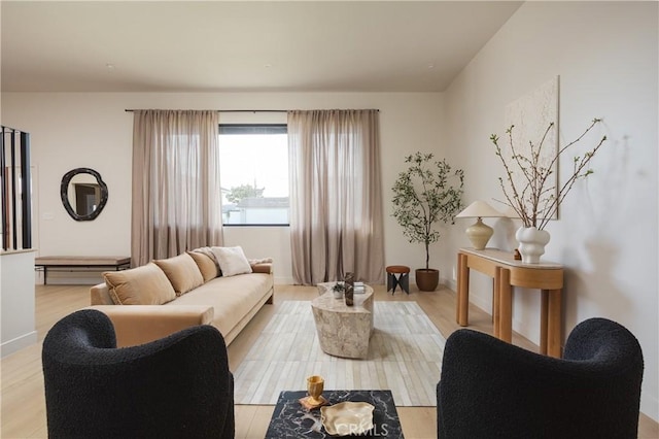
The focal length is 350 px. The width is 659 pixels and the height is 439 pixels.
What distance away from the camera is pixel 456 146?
529cm

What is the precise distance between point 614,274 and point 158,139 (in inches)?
236

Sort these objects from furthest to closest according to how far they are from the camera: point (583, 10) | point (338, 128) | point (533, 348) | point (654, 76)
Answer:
point (338, 128), point (533, 348), point (583, 10), point (654, 76)

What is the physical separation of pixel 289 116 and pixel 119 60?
2.41 metres

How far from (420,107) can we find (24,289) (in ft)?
18.4

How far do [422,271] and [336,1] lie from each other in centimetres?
374

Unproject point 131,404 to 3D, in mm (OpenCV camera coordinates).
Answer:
(-549, 512, 971)

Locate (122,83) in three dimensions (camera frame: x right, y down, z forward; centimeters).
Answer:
(-318, -208, 538)

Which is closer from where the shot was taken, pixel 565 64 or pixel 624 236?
pixel 624 236

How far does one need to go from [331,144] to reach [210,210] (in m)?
2.23

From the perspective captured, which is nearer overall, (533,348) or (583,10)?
(583,10)

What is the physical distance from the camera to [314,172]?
568 cm

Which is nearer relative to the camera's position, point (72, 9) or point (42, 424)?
point (42, 424)

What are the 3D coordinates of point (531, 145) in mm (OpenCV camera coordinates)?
(1849, -673, 3201)

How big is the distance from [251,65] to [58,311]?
12.9 ft

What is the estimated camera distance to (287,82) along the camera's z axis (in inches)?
211

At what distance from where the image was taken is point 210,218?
5.68m

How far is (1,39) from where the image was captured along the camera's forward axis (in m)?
4.00

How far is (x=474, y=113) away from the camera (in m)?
4.60

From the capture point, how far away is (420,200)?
5.76 m

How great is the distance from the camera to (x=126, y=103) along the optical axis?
5.80m

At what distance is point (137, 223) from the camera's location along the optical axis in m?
5.70

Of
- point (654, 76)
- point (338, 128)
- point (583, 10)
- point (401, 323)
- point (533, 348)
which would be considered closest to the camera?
point (654, 76)
